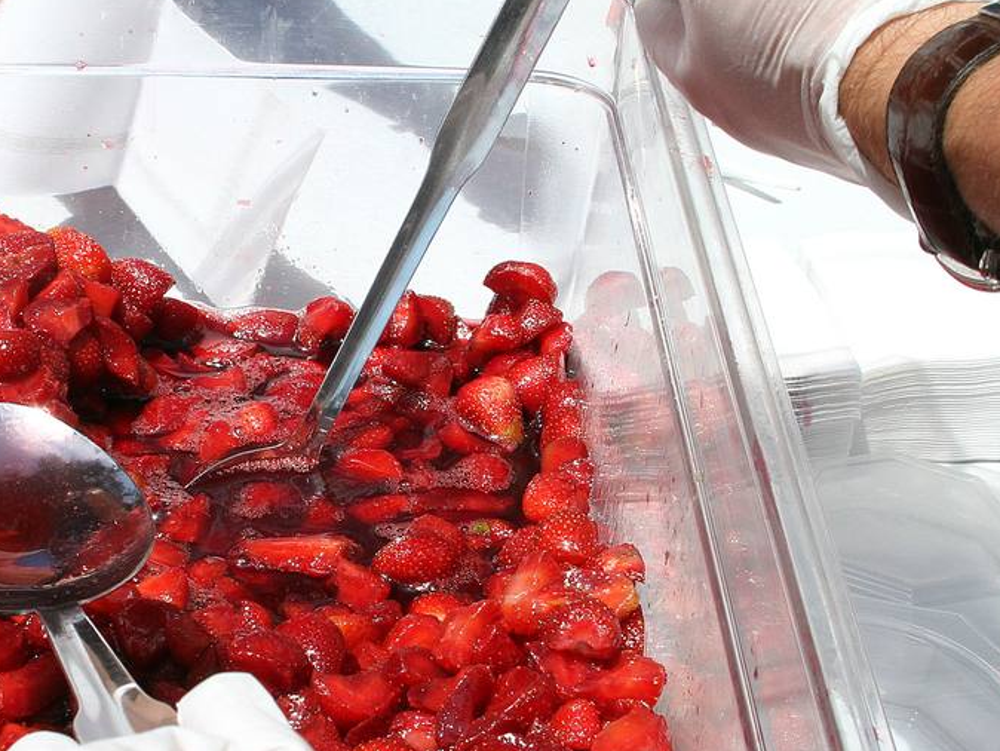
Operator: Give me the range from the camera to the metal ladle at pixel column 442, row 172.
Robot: 56.2 cm.
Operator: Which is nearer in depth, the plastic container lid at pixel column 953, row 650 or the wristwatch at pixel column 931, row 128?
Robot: The wristwatch.
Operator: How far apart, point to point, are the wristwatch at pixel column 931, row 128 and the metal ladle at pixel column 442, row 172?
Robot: 14.8 cm.
